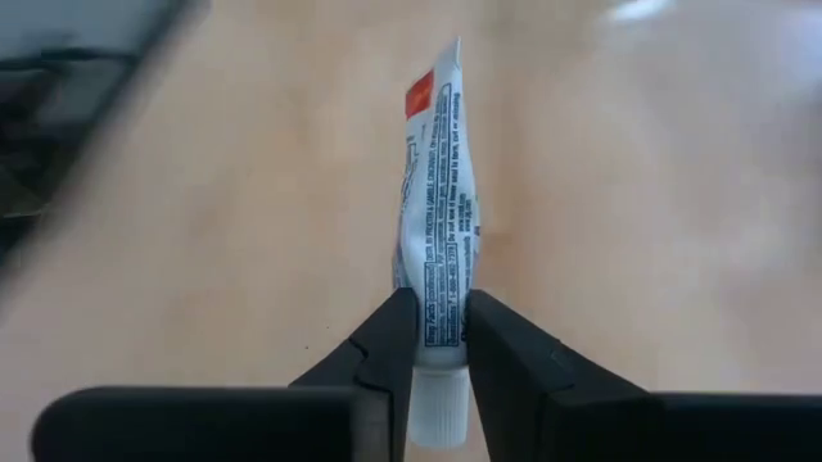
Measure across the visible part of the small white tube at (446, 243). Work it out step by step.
Real span ≈ 2.0 cm
Edge pixels: (398, 240), (477, 245)
Span in pixels = √((477 − 398)² + (245 − 240)²) = 79 px
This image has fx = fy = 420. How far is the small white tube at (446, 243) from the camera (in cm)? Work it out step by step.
Distance = focal length × real span ÷ span in pixels = 420 × 2.0 ÷ 79 = 10.6 cm
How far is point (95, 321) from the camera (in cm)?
15.2
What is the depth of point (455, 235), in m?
0.102
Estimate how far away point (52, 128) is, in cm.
16.1
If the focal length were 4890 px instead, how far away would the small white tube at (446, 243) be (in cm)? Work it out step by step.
Distance = focal length × real span ÷ span in pixels = 4890 × 2.0 ÷ 79 = 123.8 cm
